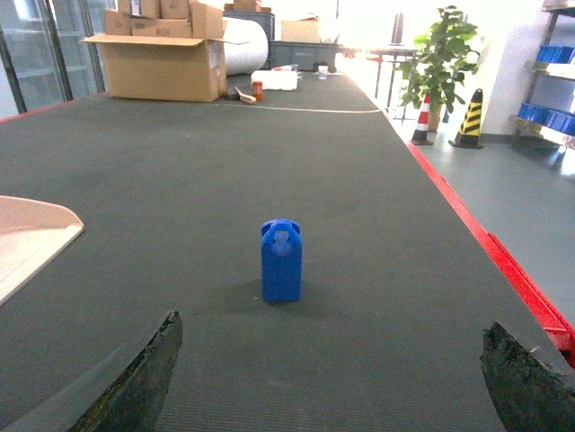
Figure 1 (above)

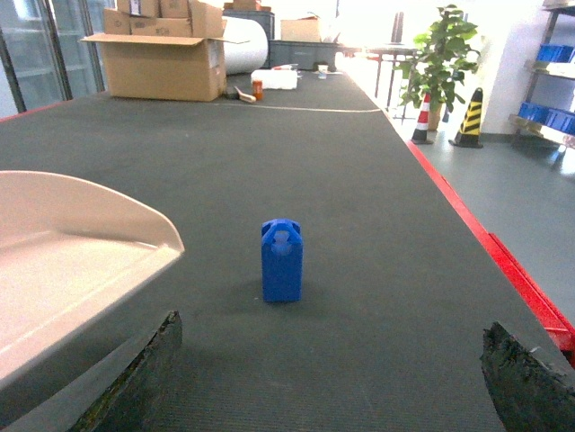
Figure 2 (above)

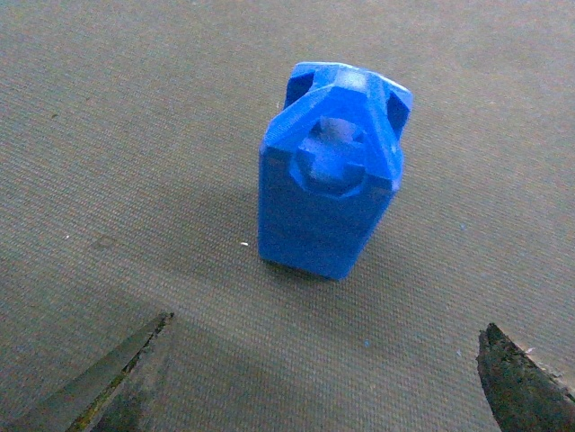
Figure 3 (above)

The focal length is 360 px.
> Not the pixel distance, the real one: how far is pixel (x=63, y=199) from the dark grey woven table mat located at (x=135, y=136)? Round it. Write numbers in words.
six centimetres
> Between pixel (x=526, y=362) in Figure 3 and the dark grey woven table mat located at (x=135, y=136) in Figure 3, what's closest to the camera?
pixel (x=526, y=362) in Figure 3
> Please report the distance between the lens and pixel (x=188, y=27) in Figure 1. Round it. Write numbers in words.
one hundred forty-three centimetres
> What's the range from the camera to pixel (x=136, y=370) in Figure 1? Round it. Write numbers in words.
eight centimetres
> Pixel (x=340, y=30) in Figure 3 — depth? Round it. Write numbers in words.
thirty centimetres
